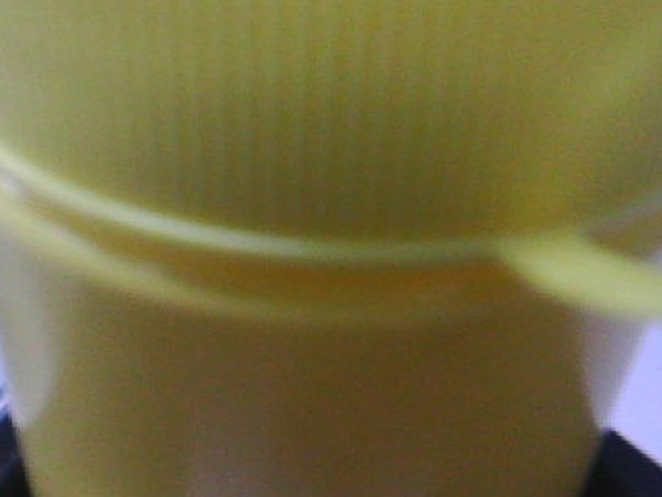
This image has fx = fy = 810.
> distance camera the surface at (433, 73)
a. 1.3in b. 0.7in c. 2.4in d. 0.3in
c.
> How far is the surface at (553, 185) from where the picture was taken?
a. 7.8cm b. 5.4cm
a.
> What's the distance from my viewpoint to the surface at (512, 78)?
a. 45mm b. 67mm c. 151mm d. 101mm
b.
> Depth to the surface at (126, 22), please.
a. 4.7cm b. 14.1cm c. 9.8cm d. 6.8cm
d.
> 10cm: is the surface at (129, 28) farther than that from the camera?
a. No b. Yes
a.
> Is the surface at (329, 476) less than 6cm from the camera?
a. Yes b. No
a.
